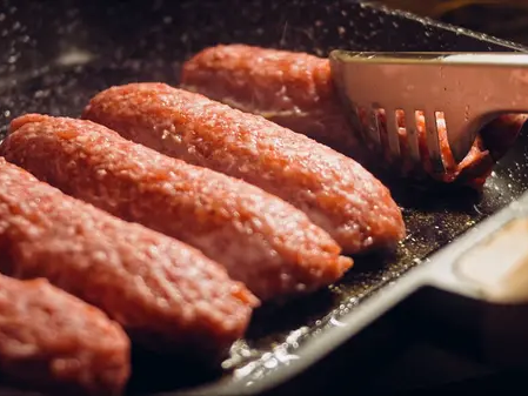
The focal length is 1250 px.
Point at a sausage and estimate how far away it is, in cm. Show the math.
Location: (181, 202)
Edges: (12, 128), (340, 276)
Span in the image = √((340 − 12)² + (276 − 128)²) = 360 px
Physical span ≈ 9.5 cm
Distance from the camera = focal length × physical span / span in the image = 1250 × 9.5 / 360 = 33.0 cm
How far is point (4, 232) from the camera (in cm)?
31.5
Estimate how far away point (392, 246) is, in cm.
34.7
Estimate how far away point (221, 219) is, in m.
0.324
